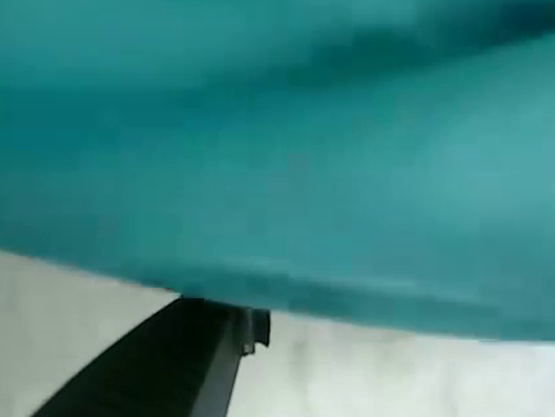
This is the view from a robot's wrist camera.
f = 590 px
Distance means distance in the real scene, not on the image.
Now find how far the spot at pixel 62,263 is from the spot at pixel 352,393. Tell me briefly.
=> About 6.7 cm.
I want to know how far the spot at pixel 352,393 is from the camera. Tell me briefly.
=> Approximately 13.0 cm.
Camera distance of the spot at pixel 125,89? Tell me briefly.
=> Close to 11.3 cm.
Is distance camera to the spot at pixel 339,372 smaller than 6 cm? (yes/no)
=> no
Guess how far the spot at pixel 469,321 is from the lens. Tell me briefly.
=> 12.2 cm, roughly.
